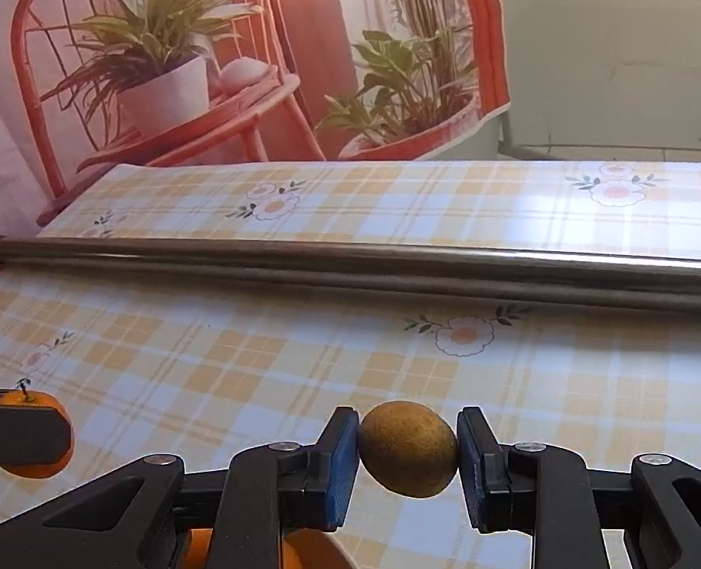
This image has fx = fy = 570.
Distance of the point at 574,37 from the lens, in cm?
117.1

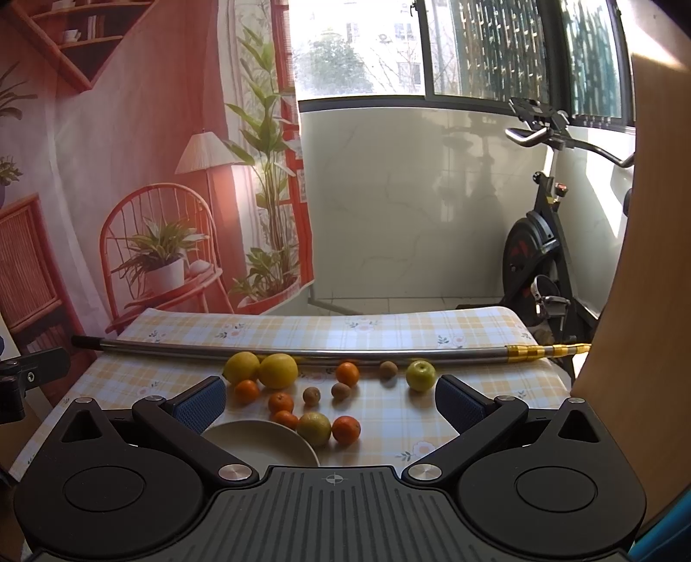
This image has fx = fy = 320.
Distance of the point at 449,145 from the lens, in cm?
132.0

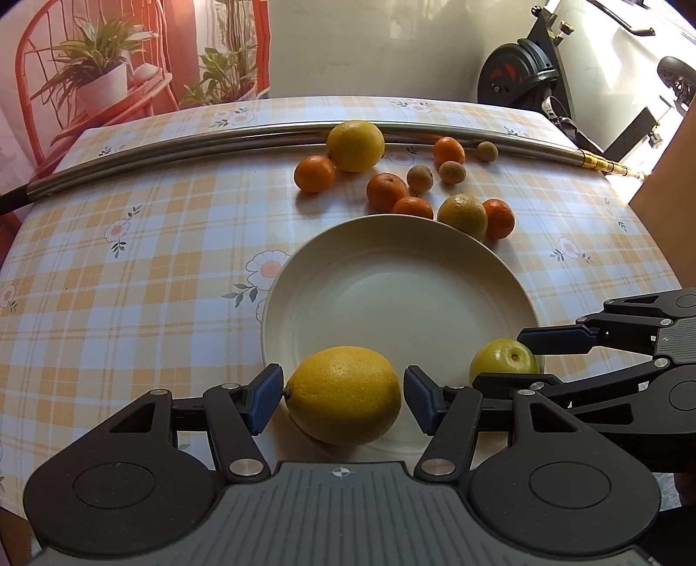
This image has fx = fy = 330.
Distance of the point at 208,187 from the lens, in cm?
30.6

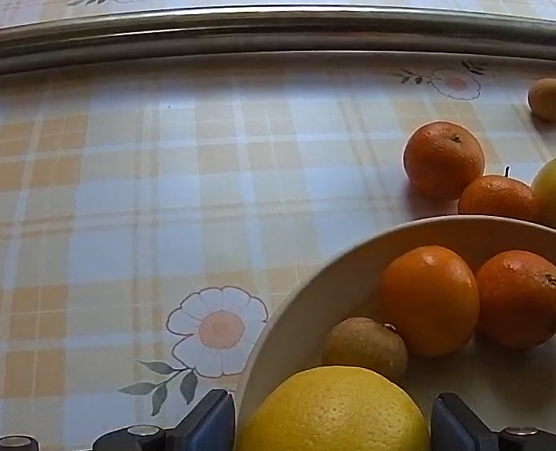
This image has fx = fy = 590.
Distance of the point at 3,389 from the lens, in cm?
19.8

